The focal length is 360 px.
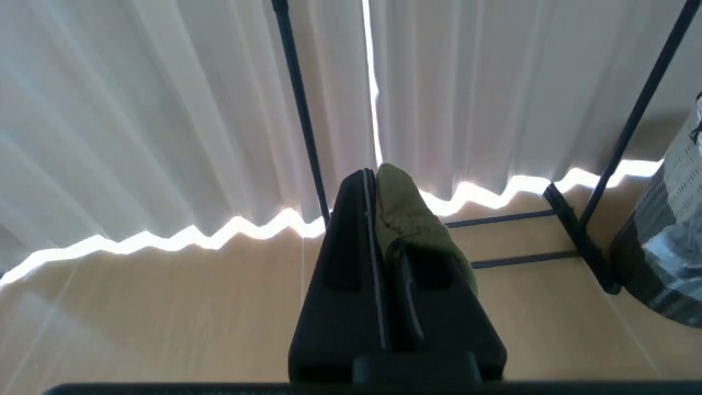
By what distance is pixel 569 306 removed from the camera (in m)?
0.94

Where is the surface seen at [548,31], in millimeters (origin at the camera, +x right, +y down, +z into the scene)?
(490, -391, 859)

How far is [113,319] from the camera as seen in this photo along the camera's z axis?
1.09 meters

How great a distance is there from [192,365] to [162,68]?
2.542ft

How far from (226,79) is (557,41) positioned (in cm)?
81.8

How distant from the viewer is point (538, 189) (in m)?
1.21

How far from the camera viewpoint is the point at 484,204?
3.941 ft

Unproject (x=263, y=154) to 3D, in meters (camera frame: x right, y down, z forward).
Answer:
(-0.241, -0.120, 1.067)

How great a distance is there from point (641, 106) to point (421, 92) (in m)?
0.48

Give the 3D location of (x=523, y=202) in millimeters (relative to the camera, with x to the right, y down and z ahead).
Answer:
(592, 27, 1188)

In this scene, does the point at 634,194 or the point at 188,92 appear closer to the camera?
the point at 188,92

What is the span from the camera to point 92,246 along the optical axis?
1.30 m

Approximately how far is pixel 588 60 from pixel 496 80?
238 millimetres

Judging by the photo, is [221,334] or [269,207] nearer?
[221,334]

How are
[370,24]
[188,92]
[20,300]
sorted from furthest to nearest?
[20,300]
[188,92]
[370,24]

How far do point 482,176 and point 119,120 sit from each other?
1067 mm

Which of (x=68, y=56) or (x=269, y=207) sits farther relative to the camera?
(x=269, y=207)

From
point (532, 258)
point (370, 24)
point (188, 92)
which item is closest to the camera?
point (370, 24)

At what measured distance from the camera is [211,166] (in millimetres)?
1102

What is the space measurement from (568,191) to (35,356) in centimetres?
172.7

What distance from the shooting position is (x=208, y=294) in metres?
1.11

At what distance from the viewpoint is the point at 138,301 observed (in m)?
1.13

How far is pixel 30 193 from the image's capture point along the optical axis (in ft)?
3.67
